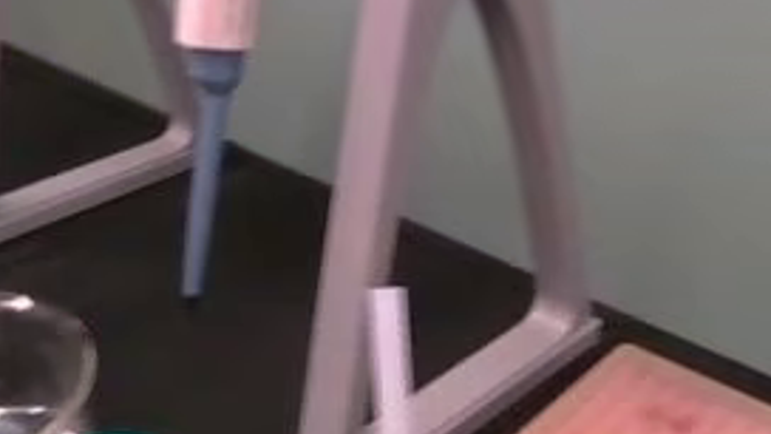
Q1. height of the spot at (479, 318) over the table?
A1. approx. 0.0 centimetres

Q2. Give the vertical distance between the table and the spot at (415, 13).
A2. approx. 18.7 centimetres

